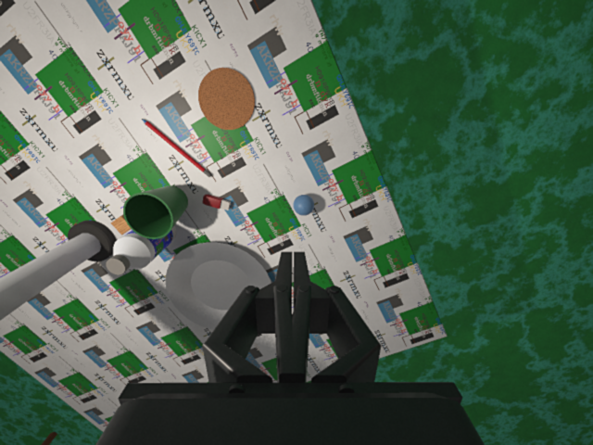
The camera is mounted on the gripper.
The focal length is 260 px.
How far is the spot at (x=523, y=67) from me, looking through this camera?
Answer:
approx. 976 mm
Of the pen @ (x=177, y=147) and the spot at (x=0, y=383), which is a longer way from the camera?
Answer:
the spot at (x=0, y=383)
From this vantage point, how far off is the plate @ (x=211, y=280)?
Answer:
approx. 582 mm
